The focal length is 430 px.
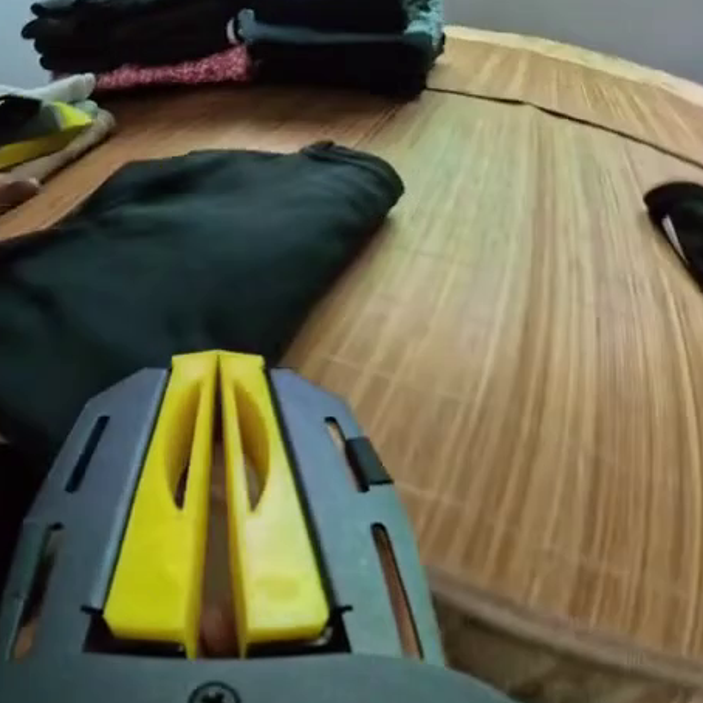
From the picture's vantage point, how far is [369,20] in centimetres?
63.2

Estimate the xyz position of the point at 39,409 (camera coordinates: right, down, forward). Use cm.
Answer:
(-18.3, 3.3, 20.9)

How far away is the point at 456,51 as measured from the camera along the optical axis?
101.6cm

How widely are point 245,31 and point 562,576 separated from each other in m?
0.938

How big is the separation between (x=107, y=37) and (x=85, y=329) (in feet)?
3.003

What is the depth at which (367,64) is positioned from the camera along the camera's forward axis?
69.0cm

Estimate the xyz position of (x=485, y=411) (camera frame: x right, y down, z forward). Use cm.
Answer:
(8.5, 3.6, 27.2)

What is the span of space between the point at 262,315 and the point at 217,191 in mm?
201

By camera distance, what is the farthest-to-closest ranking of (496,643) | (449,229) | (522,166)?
(522,166) > (449,229) > (496,643)

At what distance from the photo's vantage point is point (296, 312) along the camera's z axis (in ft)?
0.970

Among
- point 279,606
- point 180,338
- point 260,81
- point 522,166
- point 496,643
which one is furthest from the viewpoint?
point 260,81

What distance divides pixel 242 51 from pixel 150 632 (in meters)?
0.954

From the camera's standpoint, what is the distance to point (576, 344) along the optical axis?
318mm

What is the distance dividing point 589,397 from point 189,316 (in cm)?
27.4

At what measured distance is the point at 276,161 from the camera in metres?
0.432

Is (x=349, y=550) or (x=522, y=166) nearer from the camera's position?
(x=349, y=550)

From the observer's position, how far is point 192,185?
0.411m

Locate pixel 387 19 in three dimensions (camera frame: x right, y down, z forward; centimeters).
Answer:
(9.6, -54.7, 62.0)

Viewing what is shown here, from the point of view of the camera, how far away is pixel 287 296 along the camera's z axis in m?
0.291

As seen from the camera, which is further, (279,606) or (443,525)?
(443,525)

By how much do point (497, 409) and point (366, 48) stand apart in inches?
26.84

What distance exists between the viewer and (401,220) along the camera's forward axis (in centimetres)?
42.6
